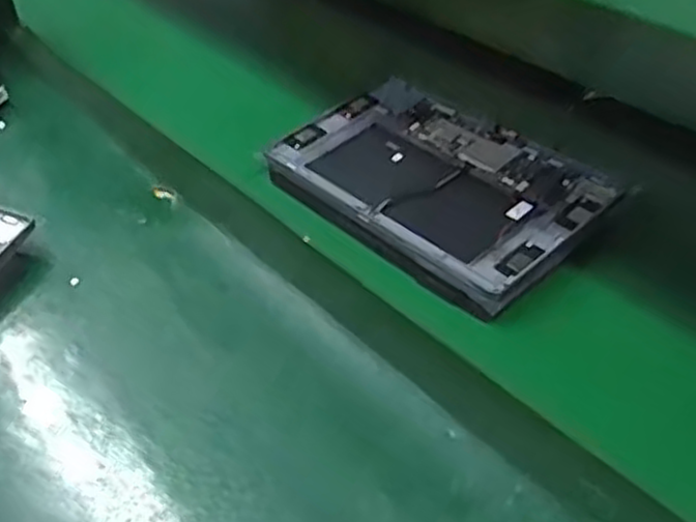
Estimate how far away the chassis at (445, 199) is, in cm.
64.7
